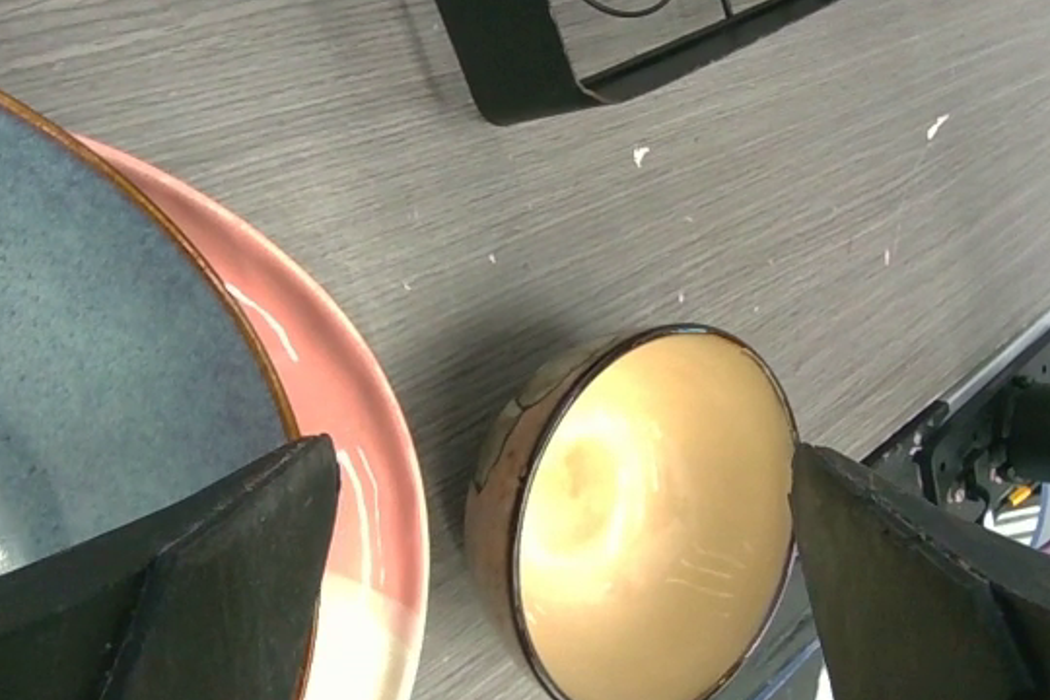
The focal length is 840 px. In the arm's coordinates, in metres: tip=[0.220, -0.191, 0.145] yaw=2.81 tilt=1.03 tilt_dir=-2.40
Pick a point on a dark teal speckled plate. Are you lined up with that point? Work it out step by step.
Dark teal speckled plate: pixel (10, 372)
Where the gripper would land if lowered straight down: (374, 419)
Gap right in the image ≈ -0.075 m
Gap up in the image ≈ 0.013 m
Image right, in the arm's axes = (cos(yaw), sin(yaw)) = (cos(2.81), sin(2.81)) = (-0.946, 0.326)
Image up, in the arm's axes = (-sin(yaw), cos(yaw)) = (-0.326, -0.946)
Move = gap right · image right + gap up · image up = -0.075 · (-0.946, 0.326) + 0.013 · (-0.326, -0.946) = (0.067, -0.037) m
Goal = tip + move = (0.220, -0.191) + (0.067, -0.037) = (0.287, -0.228) m
Length of the move = √(0.067² + (-0.037)²) = 0.077 m
Lined up (within 0.02 m)? 0.077 ≥ 0.02, so no
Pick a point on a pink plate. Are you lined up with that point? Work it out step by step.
Pink plate: pixel (372, 611)
Where the gripper would land if lowered straight down: (374, 419)
Gap right in the image ≈ 0.001 m
Gap up in the image ≈ -0.050 m
Image right, in the arm's axes = (cos(yaw), sin(yaw)) = (cos(2.81), sin(2.81)) = (-0.946, 0.326)
Image up, in the arm's axes = (-sin(yaw), cos(yaw)) = (-0.326, -0.946)
Move = gap right · image right + gap up · image up = 0.001 · (-0.946, 0.326) + (-0.050) · (-0.326, -0.946) = (0.015, 0.048) m
Goal = tip + move = (0.220, -0.191) + (0.015, 0.048) = (0.235, -0.143) m
Length of the move = √(0.015² + 0.048²) = 0.050 m
Lined up (within 0.02 m)? 0.050 ≥ 0.02, so no
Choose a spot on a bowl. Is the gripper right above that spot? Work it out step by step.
Bowl: pixel (629, 518)
Where the gripper would land if lowered straight down: (374, 419)
Gap right in the image ≈ 0.120 m
Gap up in the image ≈ -0.048 m
Image right, in the arm's axes = (cos(yaw), sin(yaw)) = (cos(2.81), sin(2.81)) = (-0.946, 0.326)
Image up, in the arm's axes = (-sin(yaw), cos(yaw)) = (-0.326, -0.946)
Move = gap right · image right + gap up · image up = 0.120 · (-0.946, 0.326) + (-0.048) · (-0.326, -0.946) = (-0.098, 0.085) m
Goal = tip + move = (0.220, -0.191) + (-0.098, 0.085) = (0.122, -0.106) m
Length of the move = √((-0.098)² + 0.085²) = 0.130 m
Lined up (within 0.02 m)? 0.130 ≥ 0.02, so no
